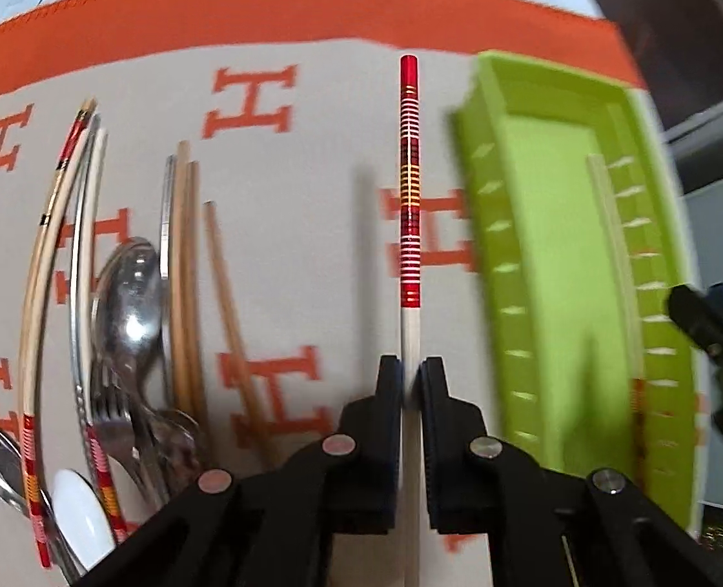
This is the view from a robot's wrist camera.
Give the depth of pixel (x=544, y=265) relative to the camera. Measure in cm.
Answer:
20.8 cm
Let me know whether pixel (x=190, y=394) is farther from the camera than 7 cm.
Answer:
yes
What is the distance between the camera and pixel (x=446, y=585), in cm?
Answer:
17.6 cm
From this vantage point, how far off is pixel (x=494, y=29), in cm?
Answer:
23.0 cm
